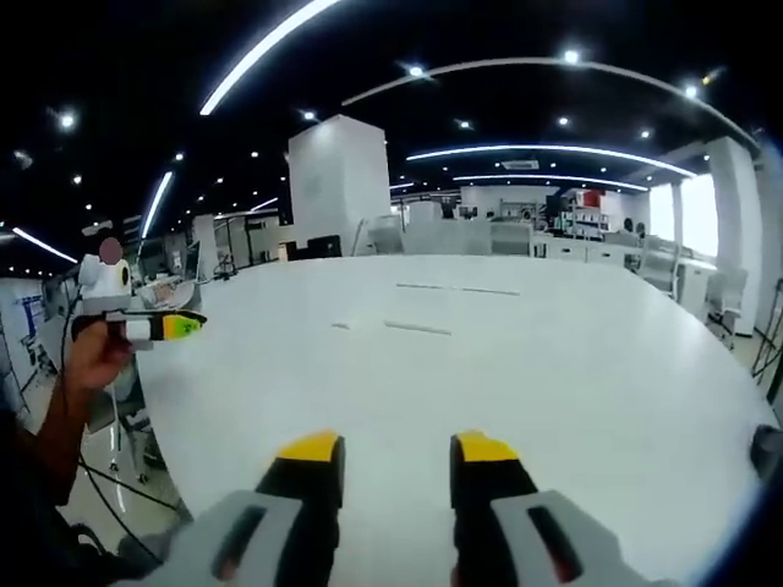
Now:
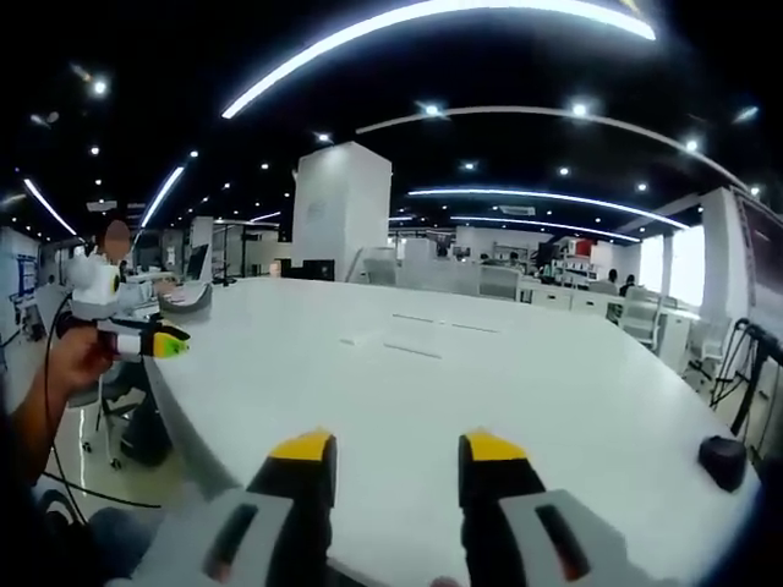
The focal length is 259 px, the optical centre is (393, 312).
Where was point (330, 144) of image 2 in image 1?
[318, 122]
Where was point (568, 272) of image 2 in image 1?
[578, 224]
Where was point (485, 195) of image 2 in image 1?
[485, 152]
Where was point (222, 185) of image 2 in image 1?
[214, 181]
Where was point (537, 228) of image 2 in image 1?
[542, 181]
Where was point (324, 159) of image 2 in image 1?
[314, 137]
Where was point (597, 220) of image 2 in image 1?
[603, 170]
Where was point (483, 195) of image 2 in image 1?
[484, 152]
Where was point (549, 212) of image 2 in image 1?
[553, 164]
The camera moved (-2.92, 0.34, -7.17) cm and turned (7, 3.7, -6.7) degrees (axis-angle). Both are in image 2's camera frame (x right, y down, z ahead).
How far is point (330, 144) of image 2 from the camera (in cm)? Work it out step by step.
Match in image 1: (318, 122)
Lens distortion: too large to triangulate
Depth ≈ 294.3 cm
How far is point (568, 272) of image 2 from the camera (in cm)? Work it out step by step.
Match in image 1: (578, 224)
Lens distortion: too large to triangulate
Depth ≈ 507.4 cm
